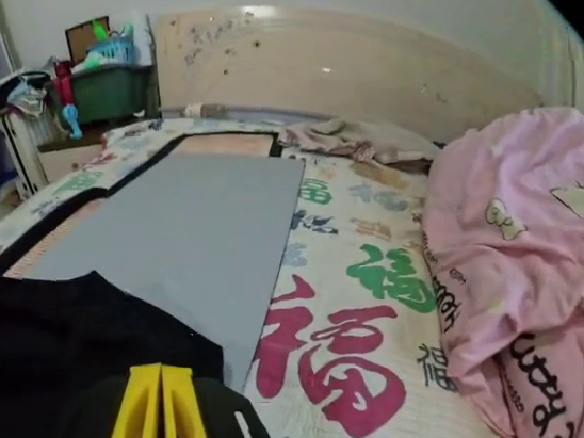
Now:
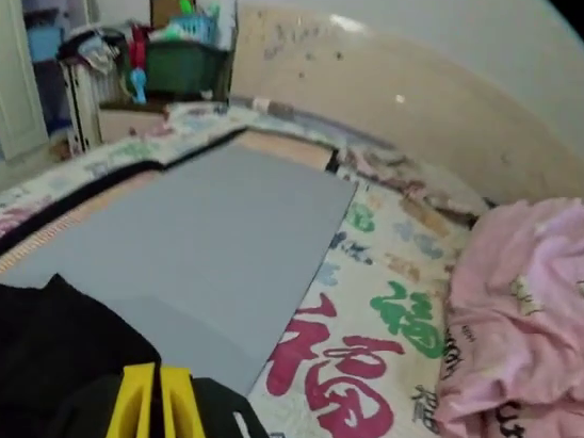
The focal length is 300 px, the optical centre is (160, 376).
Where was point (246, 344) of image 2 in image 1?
[225, 349]
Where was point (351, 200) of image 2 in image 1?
[302, 178]
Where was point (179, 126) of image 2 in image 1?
[118, 150]
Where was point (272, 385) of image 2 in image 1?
[263, 386]
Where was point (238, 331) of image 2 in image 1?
[213, 338]
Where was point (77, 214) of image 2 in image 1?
[29, 258]
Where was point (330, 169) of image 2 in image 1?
[274, 154]
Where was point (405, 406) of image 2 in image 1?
[413, 371]
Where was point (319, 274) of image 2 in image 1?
[286, 257]
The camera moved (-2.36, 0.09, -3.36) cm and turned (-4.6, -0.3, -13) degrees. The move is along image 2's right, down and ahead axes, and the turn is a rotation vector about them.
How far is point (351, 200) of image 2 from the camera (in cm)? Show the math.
Same point in image 1: (302, 178)
Lens distortion: too large to triangulate
Depth ≈ 58.4 cm
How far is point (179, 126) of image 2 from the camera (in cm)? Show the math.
Same point in image 1: (118, 150)
Lens distortion: too large to triangulate
Depth ≈ 93.1 cm
